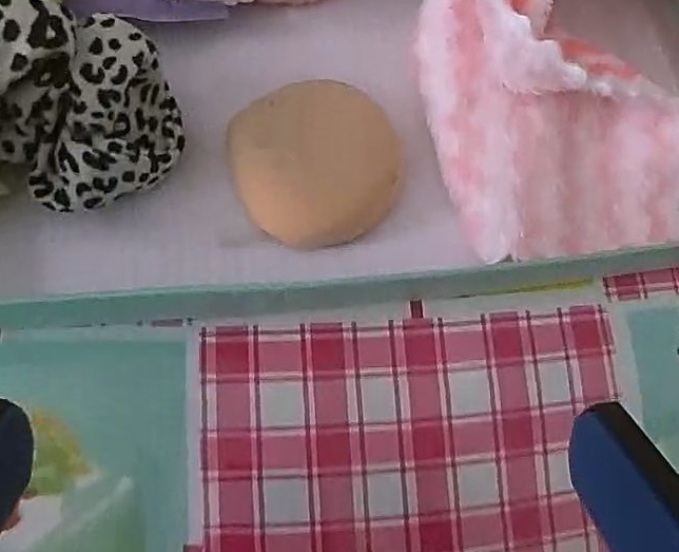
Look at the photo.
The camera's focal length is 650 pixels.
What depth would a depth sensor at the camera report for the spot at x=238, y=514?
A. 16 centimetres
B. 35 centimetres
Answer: A
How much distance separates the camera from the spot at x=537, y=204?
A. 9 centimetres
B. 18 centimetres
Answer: B
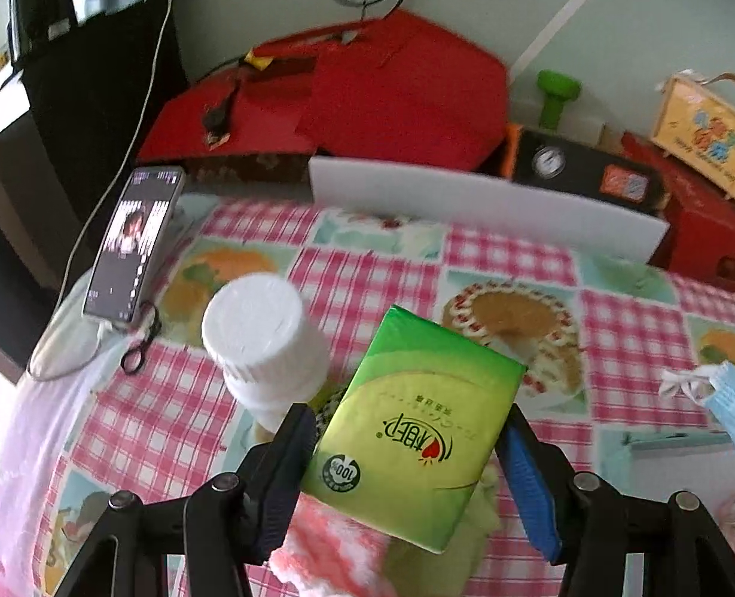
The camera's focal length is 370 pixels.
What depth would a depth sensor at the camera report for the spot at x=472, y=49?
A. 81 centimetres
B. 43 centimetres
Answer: B
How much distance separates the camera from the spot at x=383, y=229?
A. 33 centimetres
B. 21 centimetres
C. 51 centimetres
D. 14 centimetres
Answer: A
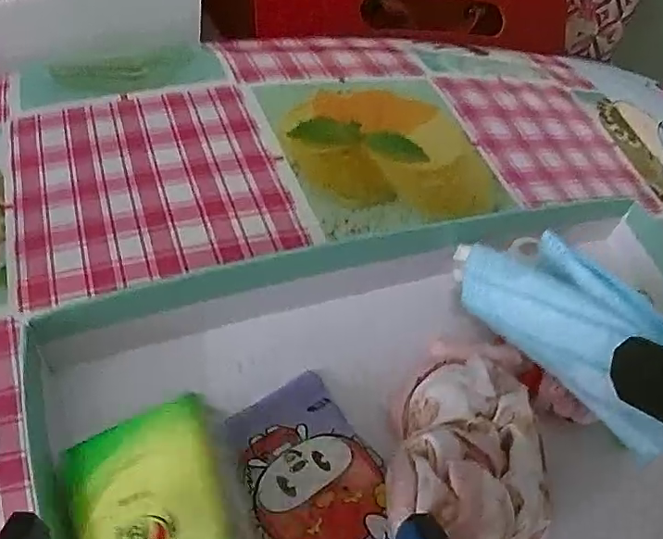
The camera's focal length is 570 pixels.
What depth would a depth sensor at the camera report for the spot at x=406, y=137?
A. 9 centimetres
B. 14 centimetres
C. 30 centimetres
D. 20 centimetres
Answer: C
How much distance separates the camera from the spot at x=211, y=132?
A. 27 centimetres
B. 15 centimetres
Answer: A
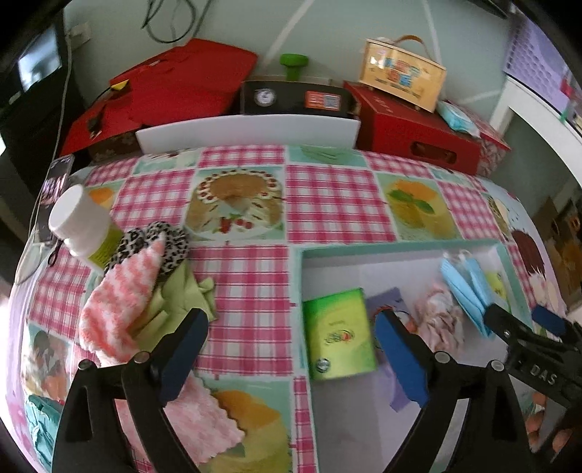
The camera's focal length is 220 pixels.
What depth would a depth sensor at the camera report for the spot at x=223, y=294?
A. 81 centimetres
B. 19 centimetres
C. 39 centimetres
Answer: B
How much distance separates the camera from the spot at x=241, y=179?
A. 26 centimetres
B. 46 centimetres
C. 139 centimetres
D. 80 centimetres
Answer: A
